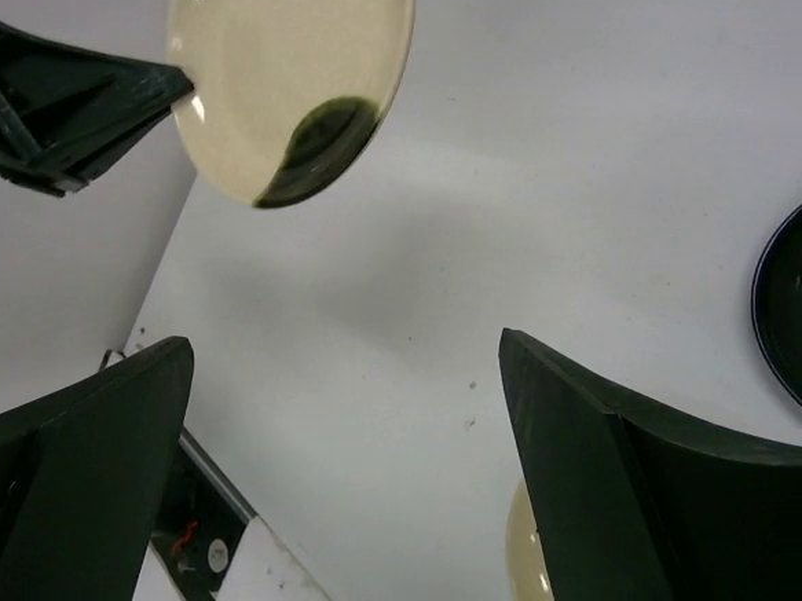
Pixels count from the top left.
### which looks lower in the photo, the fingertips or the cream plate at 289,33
the fingertips

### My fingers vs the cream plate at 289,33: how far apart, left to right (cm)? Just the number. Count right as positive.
-2.7

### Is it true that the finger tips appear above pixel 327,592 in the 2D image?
yes

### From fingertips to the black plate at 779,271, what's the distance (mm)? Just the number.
259

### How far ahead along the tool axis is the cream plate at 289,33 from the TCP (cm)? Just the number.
15.6

